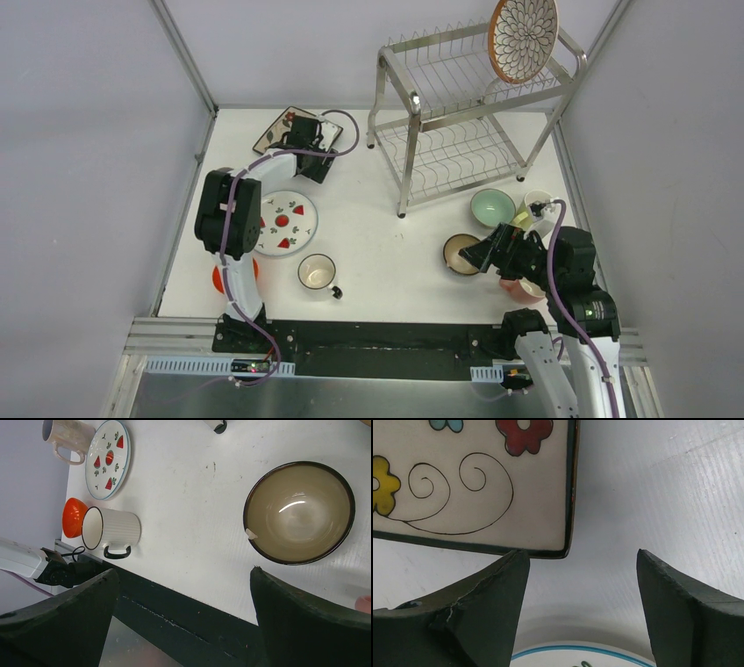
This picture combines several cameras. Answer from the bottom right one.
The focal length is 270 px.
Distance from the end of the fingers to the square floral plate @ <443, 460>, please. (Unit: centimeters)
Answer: ~11.9 cm
